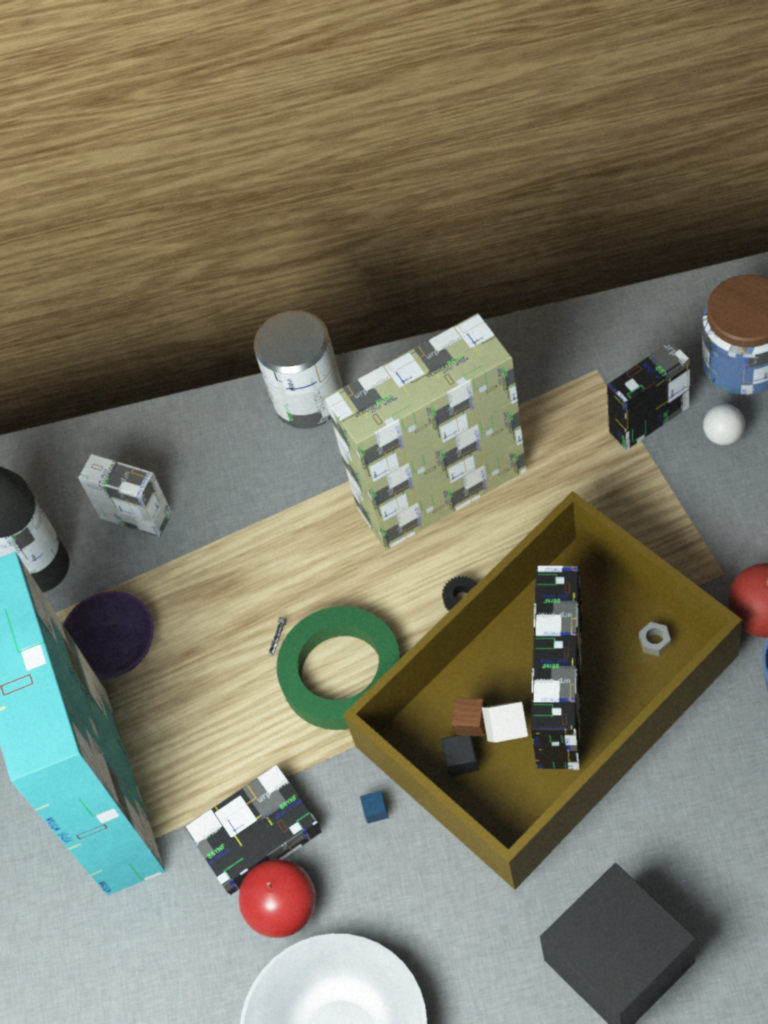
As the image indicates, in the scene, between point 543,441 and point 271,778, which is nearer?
point 271,778

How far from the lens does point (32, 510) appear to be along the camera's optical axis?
1725 mm

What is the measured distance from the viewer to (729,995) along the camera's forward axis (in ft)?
5.07

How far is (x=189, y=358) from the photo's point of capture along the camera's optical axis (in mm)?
2238

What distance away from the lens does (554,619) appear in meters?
1.63

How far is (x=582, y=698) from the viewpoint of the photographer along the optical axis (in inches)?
66.43

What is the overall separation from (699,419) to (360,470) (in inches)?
14.39

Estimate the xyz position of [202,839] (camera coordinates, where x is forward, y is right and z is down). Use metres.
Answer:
(1.641, -0.161, 0.290)

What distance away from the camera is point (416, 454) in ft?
5.53

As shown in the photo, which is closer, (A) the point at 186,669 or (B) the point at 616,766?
(B) the point at 616,766

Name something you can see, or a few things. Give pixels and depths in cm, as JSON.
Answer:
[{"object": "can", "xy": [298, 367], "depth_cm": 178.0}, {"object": "bowl", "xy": [111, 632], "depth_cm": 178.3}]

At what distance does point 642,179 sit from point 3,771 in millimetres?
980

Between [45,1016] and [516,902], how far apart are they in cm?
42.2

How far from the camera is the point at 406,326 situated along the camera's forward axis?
2.27 m

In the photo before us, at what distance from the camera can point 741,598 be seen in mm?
1661

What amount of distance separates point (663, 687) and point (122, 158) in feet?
2.56

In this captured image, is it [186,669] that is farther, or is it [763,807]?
[186,669]

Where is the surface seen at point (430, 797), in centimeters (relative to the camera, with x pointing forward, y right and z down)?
(160.1, 4.0, 24.7)
